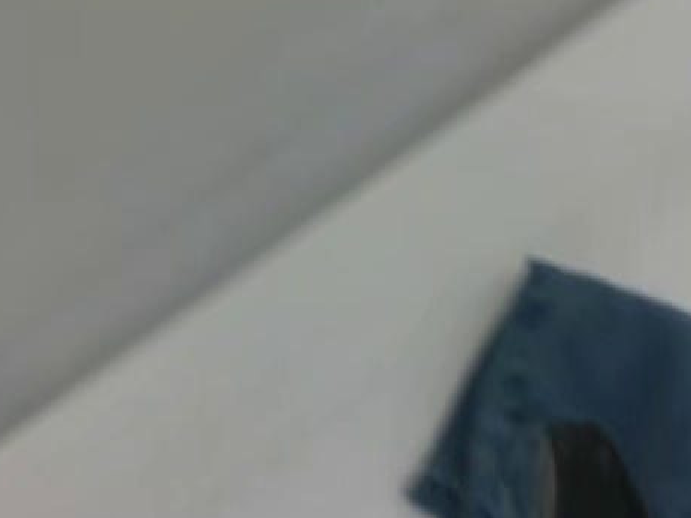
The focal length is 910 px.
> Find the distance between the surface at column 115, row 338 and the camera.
32.0 in
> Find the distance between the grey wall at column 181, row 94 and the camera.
28.0 in
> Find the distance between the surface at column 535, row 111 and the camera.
34.2 in
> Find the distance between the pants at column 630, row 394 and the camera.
25.3 in
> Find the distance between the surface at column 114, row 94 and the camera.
26.6 in
